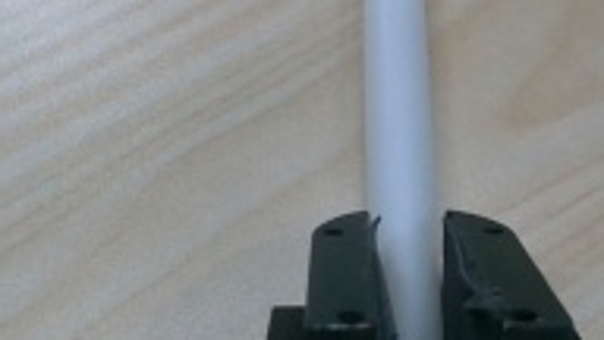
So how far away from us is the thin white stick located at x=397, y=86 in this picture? 0.118 metres.
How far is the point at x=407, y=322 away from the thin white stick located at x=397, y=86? 0.044 metres.
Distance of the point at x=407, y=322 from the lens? 0.090 metres.
